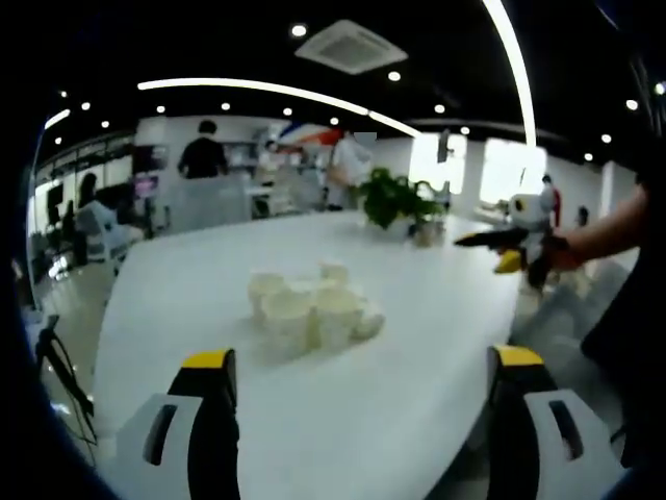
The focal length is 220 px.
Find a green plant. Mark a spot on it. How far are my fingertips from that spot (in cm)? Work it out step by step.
Where the fingertips would meet: at (352, 341), depth ≈ 12.4 cm
Green plant: at (391, 197), depth ≈ 81.7 cm
Forward = object depth - fingertip depth = 81.7 - 12.4 = 69.3 cm
Right of the fingertips ≈ 13.7 cm
Down from the fingertips ≈ -27.3 cm
Distance = √(forward² + right² + down²) = √(69.3² + 13.7² + (-27.3)²) = 75.7 cm
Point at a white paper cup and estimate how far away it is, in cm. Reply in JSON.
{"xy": [338, 307], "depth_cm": 31.5}
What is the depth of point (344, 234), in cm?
96.9
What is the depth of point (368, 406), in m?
0.234
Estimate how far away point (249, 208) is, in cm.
109.2
